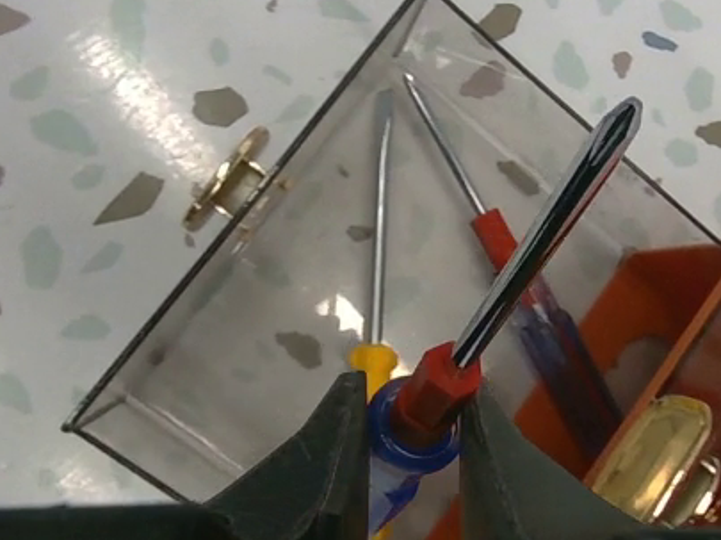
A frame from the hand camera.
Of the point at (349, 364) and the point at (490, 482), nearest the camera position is the point at (490, 482).
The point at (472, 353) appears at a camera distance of 112 mm.
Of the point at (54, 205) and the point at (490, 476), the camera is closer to the point at (490, 476).
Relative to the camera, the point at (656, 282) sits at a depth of 268 mm.
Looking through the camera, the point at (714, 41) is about 289 mm away.
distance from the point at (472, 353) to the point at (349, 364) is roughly 153 mm
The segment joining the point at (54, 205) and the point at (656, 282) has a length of 223 mm.
